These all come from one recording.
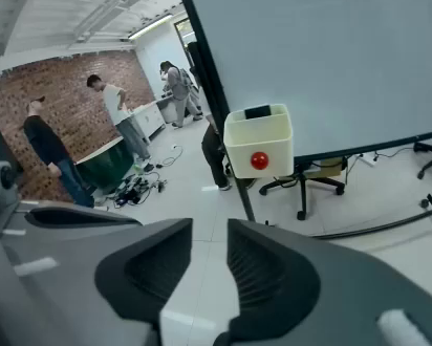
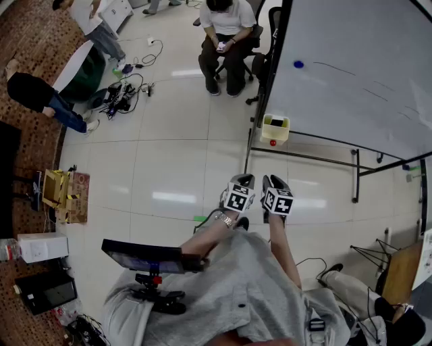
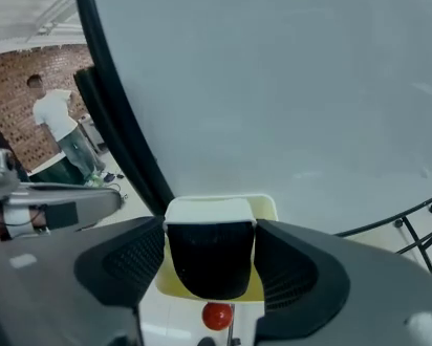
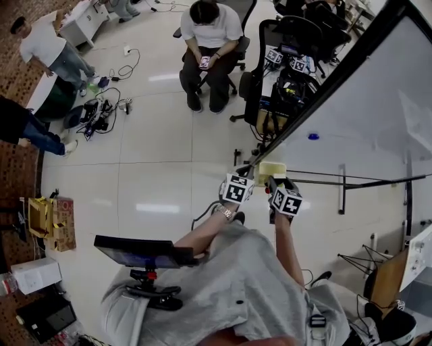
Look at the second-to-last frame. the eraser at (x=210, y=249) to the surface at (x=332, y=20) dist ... 16cm
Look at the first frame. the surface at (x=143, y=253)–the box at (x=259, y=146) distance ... 23cm
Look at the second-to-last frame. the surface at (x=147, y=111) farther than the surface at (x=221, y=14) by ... 5cm
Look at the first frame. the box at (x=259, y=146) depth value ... 25cm
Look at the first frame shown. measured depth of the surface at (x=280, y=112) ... 29cm
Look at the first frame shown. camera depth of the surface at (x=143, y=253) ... 7cm
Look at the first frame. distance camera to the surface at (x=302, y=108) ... 28cm
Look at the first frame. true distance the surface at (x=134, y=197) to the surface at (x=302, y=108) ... 203cm
